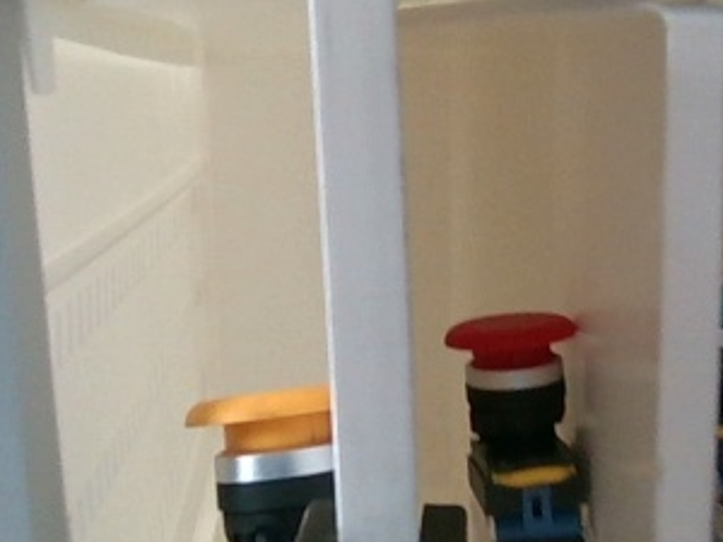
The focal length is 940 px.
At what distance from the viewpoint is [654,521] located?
190 mm

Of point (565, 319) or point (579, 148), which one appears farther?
point (565, 319)

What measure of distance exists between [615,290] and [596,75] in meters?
0.05

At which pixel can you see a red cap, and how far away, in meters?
(512,333), 0.265 meters

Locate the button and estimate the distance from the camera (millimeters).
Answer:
[261,446], 218 millimeters

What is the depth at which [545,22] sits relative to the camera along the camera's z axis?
20.5cm

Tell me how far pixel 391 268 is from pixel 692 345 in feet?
0.25

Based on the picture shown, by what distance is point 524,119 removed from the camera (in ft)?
0.96

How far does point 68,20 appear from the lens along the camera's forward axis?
21.0 centimetres

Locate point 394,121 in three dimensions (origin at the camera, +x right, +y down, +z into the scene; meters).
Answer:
(0.005, -0.021, 0.133)

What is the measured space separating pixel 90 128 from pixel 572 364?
0.492ft

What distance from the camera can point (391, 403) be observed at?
141 millimetres

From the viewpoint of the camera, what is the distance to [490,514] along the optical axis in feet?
0.87

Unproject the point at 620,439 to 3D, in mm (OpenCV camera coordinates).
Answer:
(61, 40, 216)

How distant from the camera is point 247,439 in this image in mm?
219

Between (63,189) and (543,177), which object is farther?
(543,177)

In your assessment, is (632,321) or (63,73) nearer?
(632,321)

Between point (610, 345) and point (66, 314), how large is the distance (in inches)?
5.07

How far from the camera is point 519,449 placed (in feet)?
0.87
